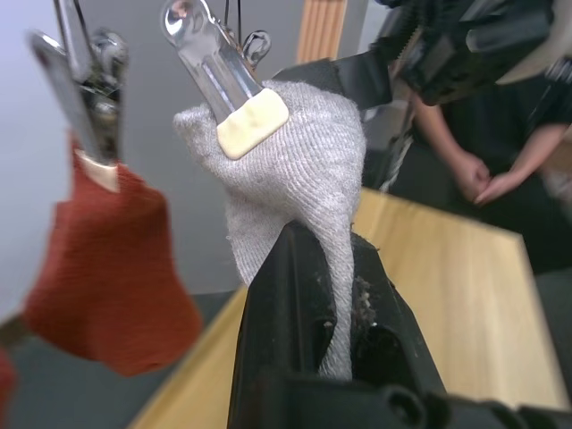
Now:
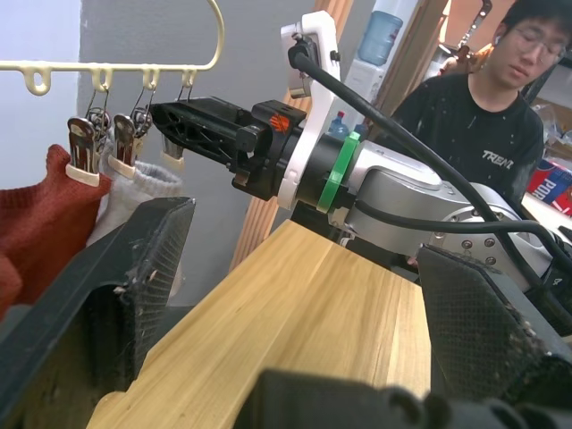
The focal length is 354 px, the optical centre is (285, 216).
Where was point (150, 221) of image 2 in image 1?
on the gripper
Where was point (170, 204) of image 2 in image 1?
on the gripper
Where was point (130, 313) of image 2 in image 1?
on the gripper
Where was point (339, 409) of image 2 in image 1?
on the gripper
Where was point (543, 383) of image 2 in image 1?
on the gripper
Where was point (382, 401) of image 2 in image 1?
on the gripper
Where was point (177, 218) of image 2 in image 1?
on the gripper
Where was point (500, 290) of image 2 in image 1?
on the gripper
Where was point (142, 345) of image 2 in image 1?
on the gripper
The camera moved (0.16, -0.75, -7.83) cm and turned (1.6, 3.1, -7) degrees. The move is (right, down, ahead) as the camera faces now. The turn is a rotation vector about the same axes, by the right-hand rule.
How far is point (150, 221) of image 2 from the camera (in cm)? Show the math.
In image 1: it moves with the camera, so can't triangulate
Depth by eye ≈ 7.6 cm
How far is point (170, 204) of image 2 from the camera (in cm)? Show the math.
In image 1: it moves with the camera, so can't triangulate
Depth by eye ≈ 8.7 cm
